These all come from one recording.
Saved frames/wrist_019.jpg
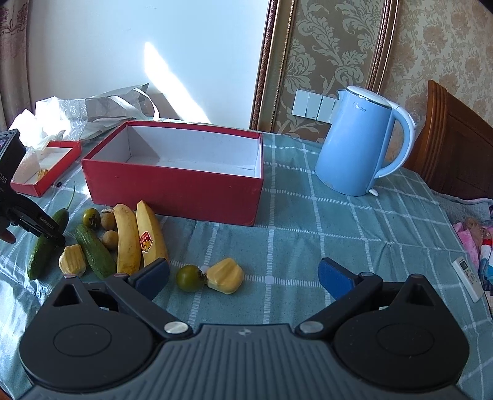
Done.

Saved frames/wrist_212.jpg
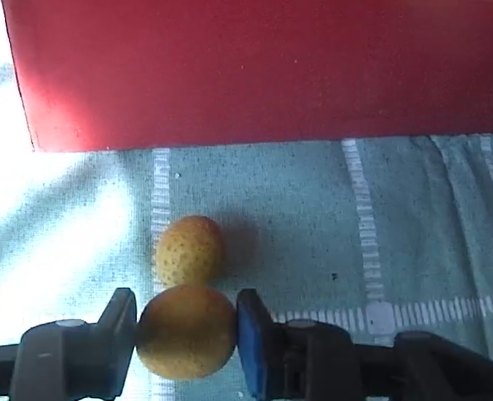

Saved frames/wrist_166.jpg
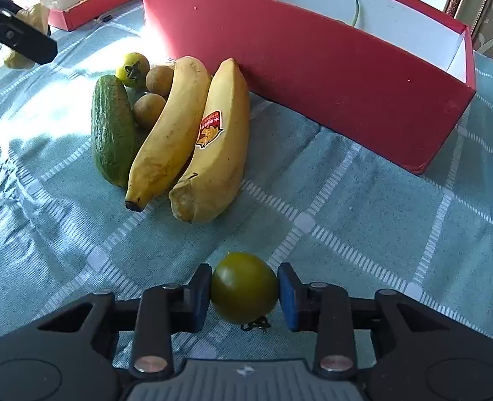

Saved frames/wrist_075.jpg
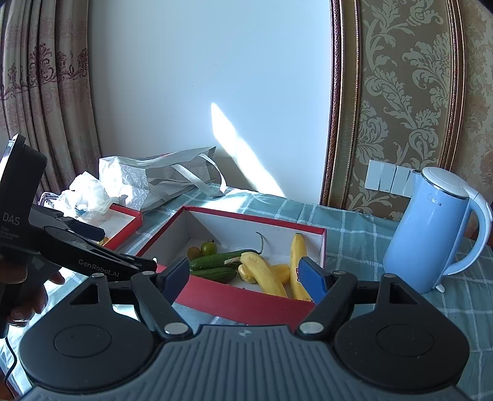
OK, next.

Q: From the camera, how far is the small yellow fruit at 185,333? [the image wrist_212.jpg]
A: 0.136 m.
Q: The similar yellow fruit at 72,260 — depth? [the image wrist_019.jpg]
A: The camera is 0.249 m from the similar yellow fruit at 72,260.
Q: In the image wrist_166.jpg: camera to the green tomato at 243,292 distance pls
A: 0.127 m, roughly.
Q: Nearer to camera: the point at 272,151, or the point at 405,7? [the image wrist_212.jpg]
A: That's the point at 405,7.
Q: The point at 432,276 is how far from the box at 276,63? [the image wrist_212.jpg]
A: It comes to 0.119 m.
